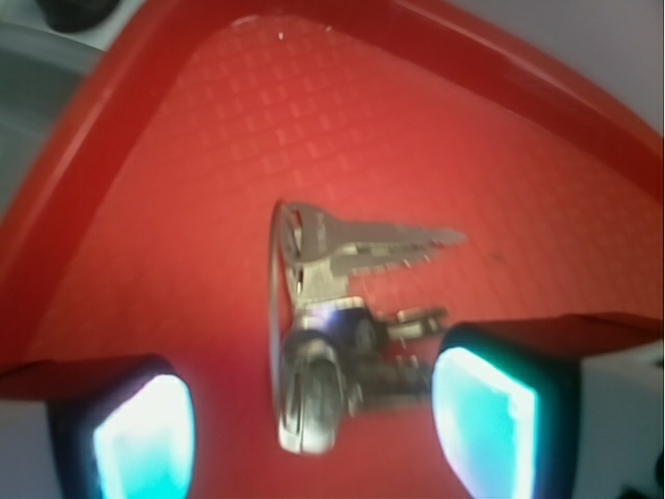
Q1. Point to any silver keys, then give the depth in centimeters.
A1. [333, 312], 10.5 centimeters

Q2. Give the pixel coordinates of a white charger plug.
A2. I don't see a white charger plug.

